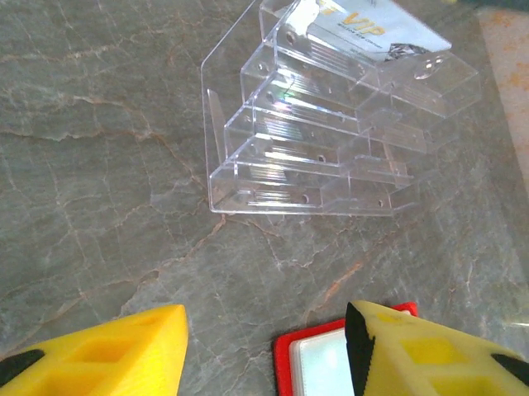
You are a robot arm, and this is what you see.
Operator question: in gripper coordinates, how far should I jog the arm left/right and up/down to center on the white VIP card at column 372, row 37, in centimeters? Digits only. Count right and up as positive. [6.6, 7.5]
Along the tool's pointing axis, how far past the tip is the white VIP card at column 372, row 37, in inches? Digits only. 6.2
